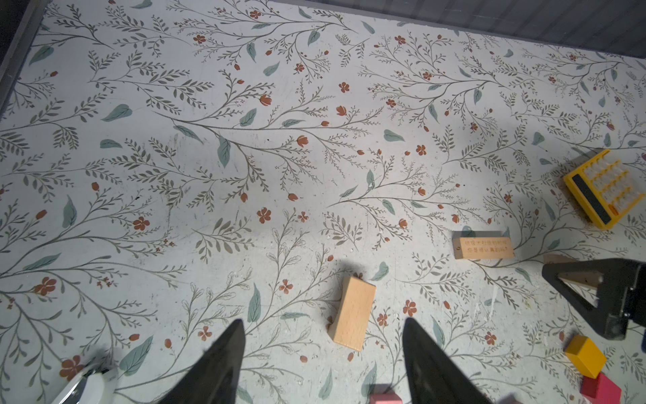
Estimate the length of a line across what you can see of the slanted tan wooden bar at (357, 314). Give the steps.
Physical size ≈ 3.2 cm
Edge pixels: (338, 308), (369, 318)
Size in pixels = √((369 − 338)² + (318 − 308)²) = 33 px
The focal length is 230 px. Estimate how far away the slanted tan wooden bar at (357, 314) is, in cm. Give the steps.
Depth = focal length × physical size ÷ size in pixels = 230 × 3.2 ÷ 33 = 22.3 cm
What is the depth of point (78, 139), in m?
0.257
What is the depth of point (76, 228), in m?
0.233
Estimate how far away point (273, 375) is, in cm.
22.6
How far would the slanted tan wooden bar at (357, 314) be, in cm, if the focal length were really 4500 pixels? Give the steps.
Depth = focal length × physical size ÷ size in pixels = 4500 × 3.2 ÷ 33 = 436.4 cm
